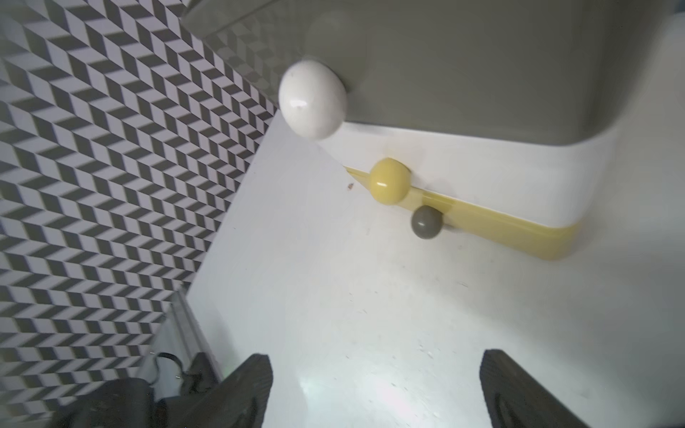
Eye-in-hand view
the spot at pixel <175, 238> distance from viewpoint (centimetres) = 53.3
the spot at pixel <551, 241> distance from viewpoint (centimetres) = 15.0
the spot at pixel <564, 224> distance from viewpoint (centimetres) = 12.6
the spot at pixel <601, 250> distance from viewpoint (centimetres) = 17.2
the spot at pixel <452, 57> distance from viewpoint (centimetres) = 6.6
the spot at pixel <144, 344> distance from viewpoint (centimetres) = 55.5
